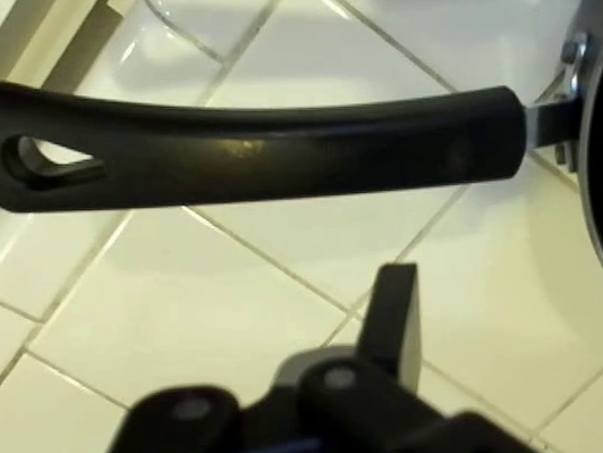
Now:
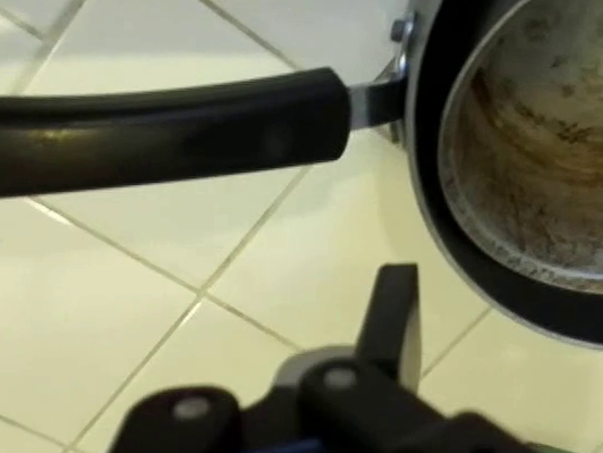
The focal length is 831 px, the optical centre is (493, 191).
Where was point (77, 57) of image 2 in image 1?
[253, 79]
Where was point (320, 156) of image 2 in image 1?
[495, 173]
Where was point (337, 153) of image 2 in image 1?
[511, 171]
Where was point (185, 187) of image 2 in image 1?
[343, 208]
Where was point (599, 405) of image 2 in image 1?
out of view
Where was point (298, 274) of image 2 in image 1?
[445, 298]
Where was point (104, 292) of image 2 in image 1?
[261, 309]
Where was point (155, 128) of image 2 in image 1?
[343, 142]
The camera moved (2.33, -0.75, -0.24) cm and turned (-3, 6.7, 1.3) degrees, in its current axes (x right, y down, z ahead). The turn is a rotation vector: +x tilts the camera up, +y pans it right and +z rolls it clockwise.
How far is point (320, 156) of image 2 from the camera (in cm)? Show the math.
In image 1: (495, 173)
Lens distortion: small
Without the rotation = (495, 173) rotated by (3, -6.7, -1.3) degrees = (396, 130)
Disparity in x = 396 - 320 = 76 px
Pixels from centre = 396 - 493 = -97 px
Depth = (focal length · move right - pixels from centre · move ahead) / disparity = (831 · 2.33 - (-97) · (-0.24)) / 76 = (1936.23 - 23.28) / 76 = 1912.95 / 76 = 25.2 cm
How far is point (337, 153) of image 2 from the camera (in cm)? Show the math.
In image 1: (511, 171)
Lens distortion: small
Without the rotation = (511, 171) rotated by (3, -6.7, -1.3) degrees = (413, 128)
Disparity in x = 413 - 337 = 76 px
Pixels from centre = 413 - 493 = -80 px
Depth = (focal length · move right - pixels from centre · move ahead) / disparity = (831 · 2.33 - (-80) · (-0.24)) / 76 = (1936.23 - 19.2) / 76 = 1917.03 / 76 = 25.2 cm
